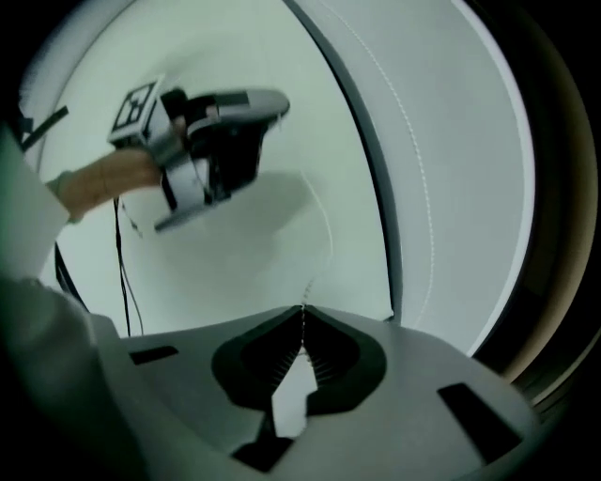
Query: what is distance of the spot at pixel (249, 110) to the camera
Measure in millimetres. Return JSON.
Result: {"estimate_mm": 107}
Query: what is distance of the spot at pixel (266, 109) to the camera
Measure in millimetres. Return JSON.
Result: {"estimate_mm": 113}
